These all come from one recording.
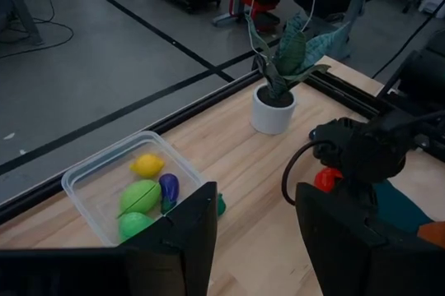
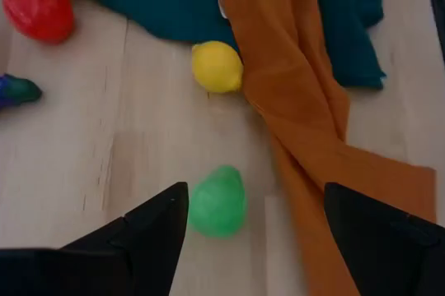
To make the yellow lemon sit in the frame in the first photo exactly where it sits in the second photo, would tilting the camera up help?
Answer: no
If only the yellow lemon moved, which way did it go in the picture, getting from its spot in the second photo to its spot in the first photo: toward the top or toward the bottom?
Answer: toward the bottom
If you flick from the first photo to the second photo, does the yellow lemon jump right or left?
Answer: right
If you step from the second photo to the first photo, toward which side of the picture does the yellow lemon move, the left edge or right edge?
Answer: left edge
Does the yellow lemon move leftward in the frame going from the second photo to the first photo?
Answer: yes
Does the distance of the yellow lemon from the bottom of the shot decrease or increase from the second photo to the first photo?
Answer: decrease
